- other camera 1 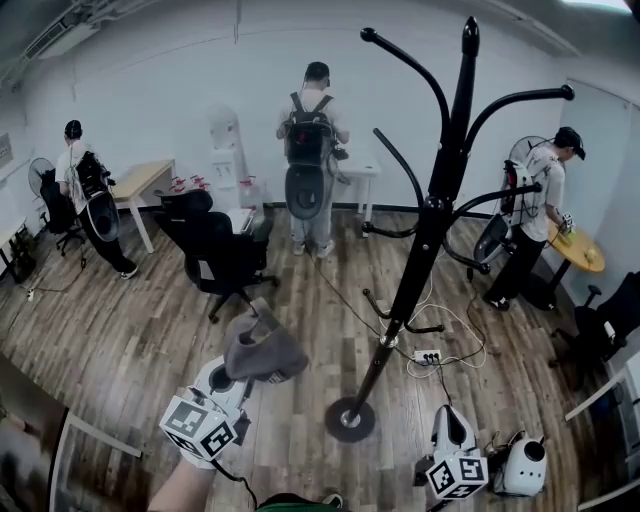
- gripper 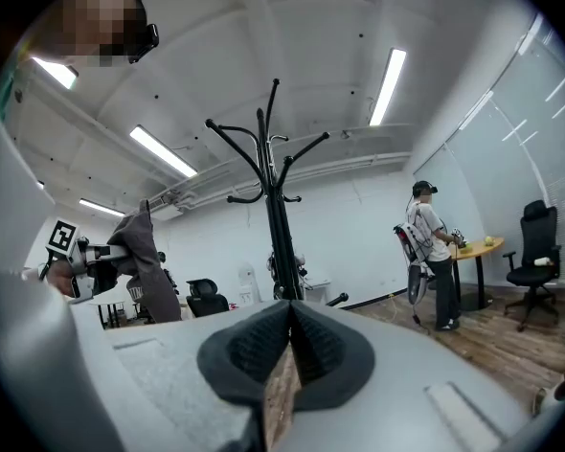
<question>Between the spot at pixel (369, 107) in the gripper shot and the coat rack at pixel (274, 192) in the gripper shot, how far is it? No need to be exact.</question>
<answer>12 ft</answer>
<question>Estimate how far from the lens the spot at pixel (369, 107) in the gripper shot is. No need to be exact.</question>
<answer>7 ft</answer>
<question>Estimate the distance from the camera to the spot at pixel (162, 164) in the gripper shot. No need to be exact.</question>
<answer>8 ft</answer>
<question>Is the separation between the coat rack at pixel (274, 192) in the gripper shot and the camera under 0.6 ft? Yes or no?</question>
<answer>no</answer>
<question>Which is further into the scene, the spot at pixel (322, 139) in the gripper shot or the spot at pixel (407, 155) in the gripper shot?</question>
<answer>the spot at pixel (407, 155) in the gripper shot</answer>
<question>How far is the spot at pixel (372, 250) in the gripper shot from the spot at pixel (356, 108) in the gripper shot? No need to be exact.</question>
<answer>10 ft</answer>
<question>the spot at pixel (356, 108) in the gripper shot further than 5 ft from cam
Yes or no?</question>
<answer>yes</answer>
